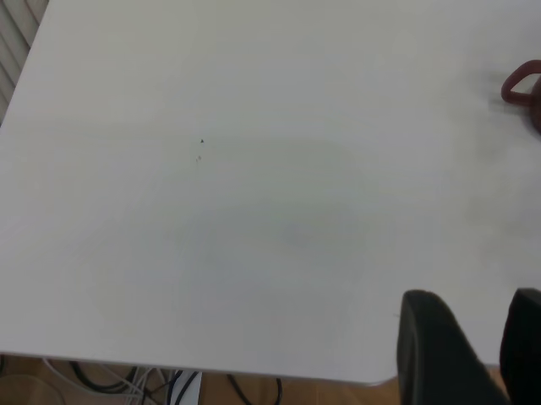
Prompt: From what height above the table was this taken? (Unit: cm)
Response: Around 47.0 cm

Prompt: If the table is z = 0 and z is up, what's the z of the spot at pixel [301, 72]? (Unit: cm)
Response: Around 0.0 cm

